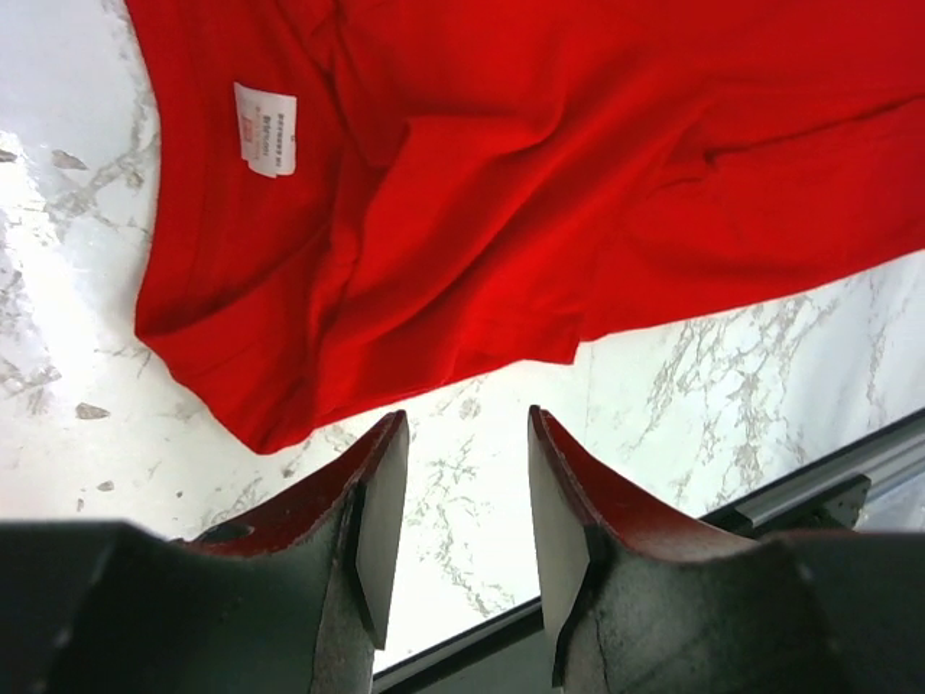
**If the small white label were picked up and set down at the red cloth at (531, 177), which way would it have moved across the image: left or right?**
Right.

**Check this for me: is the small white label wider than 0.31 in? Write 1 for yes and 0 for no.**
1

